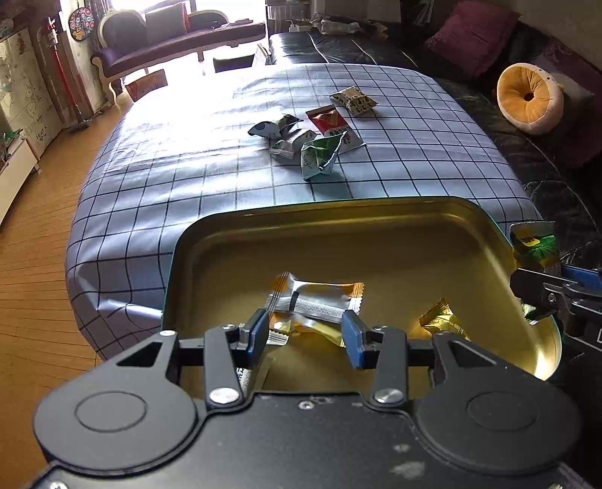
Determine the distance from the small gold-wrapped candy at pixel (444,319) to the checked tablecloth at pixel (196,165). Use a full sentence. The distance separating the small gold-wrapped candy at pixel (444,319) and the checked tablecloth at pixel (196,165) is roughly 316 mm.
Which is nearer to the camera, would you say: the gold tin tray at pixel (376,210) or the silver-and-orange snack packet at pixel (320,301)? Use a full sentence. Checking the gold tin tray at pixel (376,210) against the silver-and-orange snack packet at pixel (320,301), the one with less depth is the silver-and-orange snack packet.
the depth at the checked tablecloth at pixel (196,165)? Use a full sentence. The checked tablecloth at pixel (196,165) is at a depth of 321 mm.
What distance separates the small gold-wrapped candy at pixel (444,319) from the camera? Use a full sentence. Along the camera's viewing axis, the small gold-wrapped candy at pixel (444,319) is 188 mm out.
